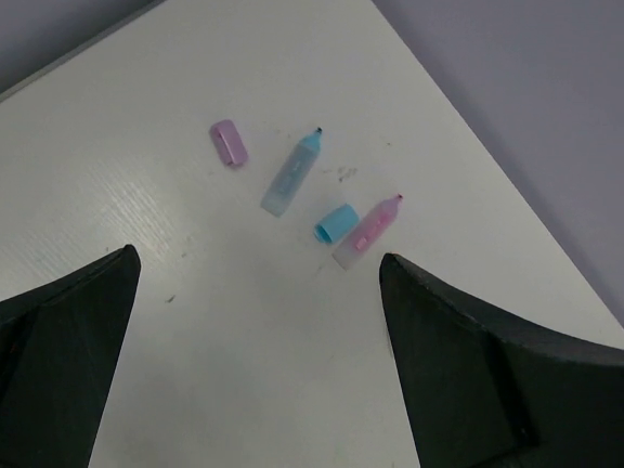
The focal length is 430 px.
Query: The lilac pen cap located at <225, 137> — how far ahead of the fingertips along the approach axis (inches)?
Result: 8.8
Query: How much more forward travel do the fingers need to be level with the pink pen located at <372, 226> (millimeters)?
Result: 185
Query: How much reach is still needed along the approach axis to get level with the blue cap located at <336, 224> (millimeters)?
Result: 177
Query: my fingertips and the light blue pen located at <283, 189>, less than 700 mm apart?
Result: yes
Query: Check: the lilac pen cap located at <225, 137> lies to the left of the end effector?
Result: yes
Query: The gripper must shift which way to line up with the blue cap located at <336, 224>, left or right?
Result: right
